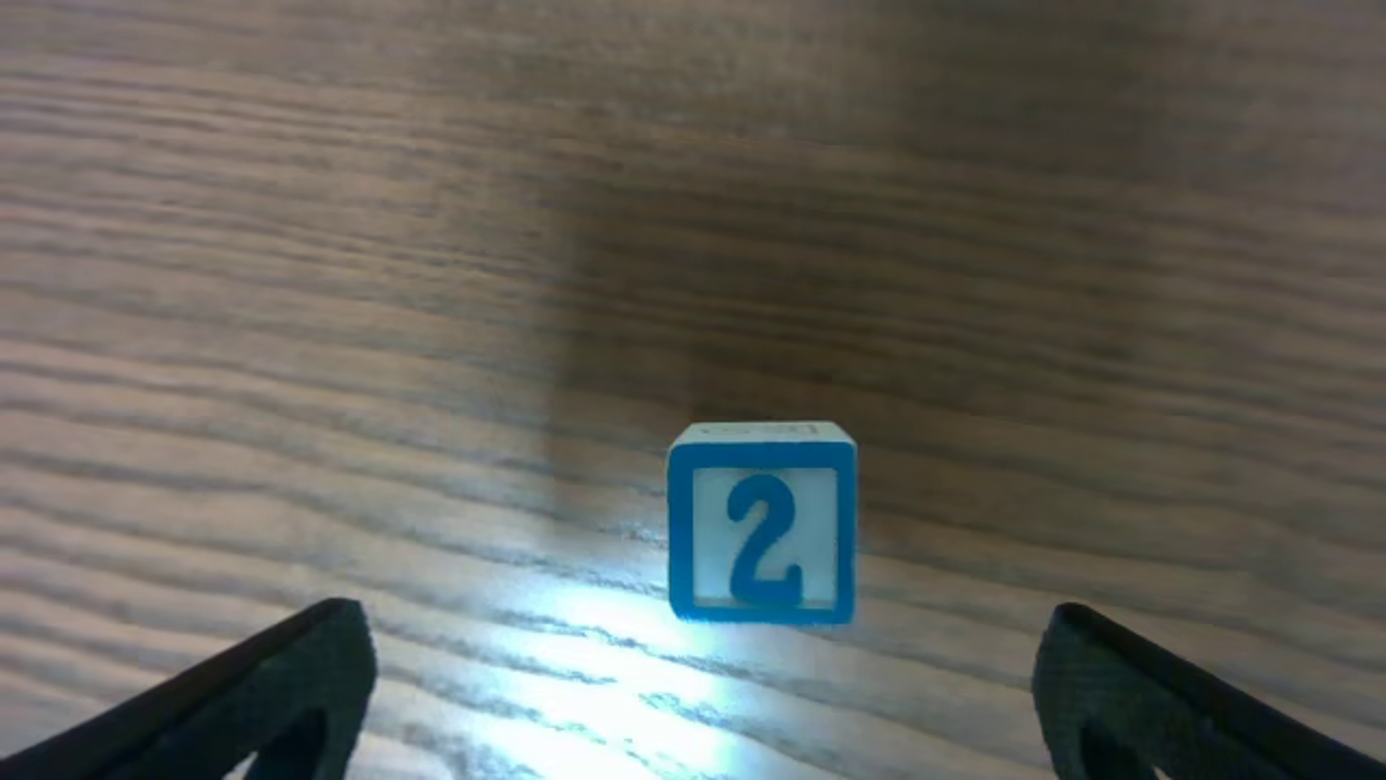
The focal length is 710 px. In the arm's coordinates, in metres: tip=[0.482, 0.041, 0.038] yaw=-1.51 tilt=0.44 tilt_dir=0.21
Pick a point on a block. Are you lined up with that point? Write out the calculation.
Block: pixel (763, 475)
Where the gripper would land: (698, 605)
Gap right in the picture ≈ 0.009 m
Gap up in the picture ≈ 0.020 m
Picture right, in the arm's axes = (cos(yaw), sin(yaw)) = (cos(-1.51), sin(-1.51)) = (0.061, -0.998)
Picture up, in the arm's axes = (-sin(yaw), cos(yaw)) = (0.998, 0.061)
Move = gap right × picture right + gap up × picture up = 0.009 × (0.061, -0.998) + 0.020 × (0.998, 0.061) = (0.021, -0.008) m
Target = tip + move = (0.482, 0.041) + (0.021, -0.008) = (0.503, 0.033) m
Length of the move = √(0.021² + (-0.008)²) = 0.022 m
Lined up (within 0.02 m)? 0.022 ≥ 0.02, so no
